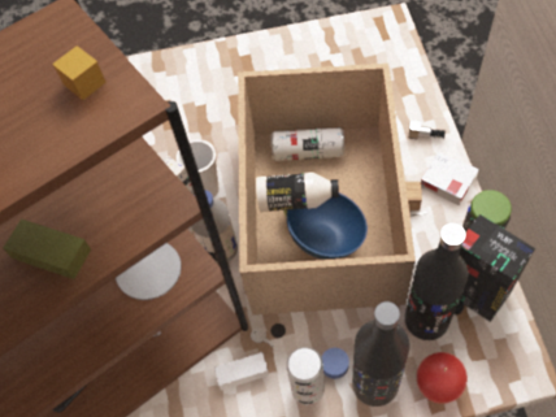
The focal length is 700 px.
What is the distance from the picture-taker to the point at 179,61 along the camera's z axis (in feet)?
4.845

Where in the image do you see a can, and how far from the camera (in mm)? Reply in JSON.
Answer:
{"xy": [307, 144], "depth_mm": 1287}

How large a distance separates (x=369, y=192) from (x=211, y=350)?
15.87 inches

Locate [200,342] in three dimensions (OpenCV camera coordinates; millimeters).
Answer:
(-125, 218, 1148)

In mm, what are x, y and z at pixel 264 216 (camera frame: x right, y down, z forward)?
(-24, 15, 1274)

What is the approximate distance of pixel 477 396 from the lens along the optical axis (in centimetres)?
108.1

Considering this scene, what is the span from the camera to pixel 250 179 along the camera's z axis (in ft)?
3.923

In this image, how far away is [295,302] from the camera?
44.90 inches

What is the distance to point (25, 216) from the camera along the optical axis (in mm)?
845

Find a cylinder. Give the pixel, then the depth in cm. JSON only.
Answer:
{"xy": [335, 363], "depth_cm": 110.5}

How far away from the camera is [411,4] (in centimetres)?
279.6

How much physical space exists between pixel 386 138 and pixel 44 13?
2.130ft

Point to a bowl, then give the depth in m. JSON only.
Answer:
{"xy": [329, 229], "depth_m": 1.200}

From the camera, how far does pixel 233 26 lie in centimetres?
280.0

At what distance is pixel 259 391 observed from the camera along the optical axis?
111.5 cm
